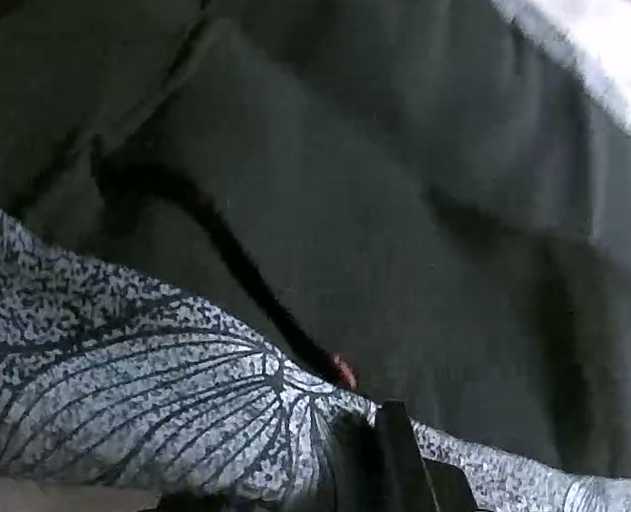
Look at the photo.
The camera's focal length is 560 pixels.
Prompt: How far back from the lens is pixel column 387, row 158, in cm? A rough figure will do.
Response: 23 cm

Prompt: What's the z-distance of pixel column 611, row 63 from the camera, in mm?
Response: 392 mm

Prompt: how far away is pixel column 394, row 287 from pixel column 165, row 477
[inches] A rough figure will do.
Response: 5 in

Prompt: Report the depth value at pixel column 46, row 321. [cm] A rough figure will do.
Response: 12 cm

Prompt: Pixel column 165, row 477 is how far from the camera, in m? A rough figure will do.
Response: 0.11 m

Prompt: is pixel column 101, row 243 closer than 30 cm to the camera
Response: Yes

